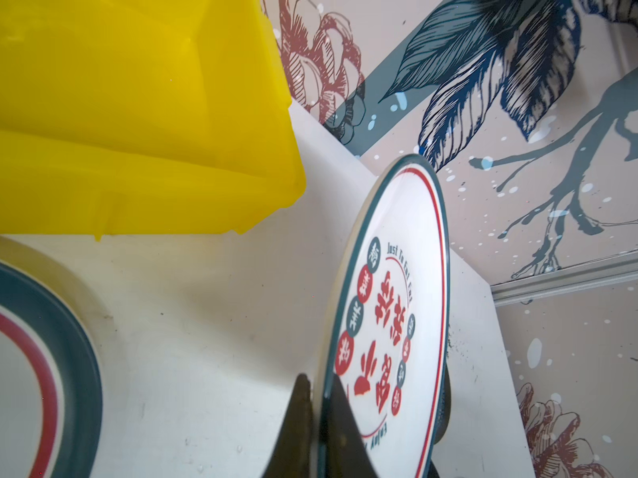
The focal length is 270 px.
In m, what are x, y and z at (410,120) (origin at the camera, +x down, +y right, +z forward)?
(-0.177, 0.145, 0.425)

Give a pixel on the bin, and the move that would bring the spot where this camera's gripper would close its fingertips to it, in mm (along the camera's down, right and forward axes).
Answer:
(100, 104), offset (-143, -162, 100)

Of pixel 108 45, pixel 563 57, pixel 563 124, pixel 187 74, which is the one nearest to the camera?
pixel 108 45

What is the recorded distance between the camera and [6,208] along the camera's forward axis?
0.415 ft

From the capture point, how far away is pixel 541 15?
1.025 feet

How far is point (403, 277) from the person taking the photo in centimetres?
18.2

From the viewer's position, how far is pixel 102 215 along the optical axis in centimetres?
15.3

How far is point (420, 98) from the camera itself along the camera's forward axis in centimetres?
39.8

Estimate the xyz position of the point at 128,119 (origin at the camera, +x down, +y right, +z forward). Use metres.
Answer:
(-0.088, -0.149, 0.207)

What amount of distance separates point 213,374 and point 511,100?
49.1cm

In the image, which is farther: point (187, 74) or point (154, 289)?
point (187, 74)

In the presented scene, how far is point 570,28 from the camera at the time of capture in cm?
31.8

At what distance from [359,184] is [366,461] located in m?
0.40

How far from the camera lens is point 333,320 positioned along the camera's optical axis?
0.08m

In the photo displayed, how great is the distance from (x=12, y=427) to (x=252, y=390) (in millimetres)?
129

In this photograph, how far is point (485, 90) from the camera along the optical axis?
0.38 metres

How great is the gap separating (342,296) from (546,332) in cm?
79.4

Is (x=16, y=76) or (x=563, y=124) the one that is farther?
(x=563, y=124)
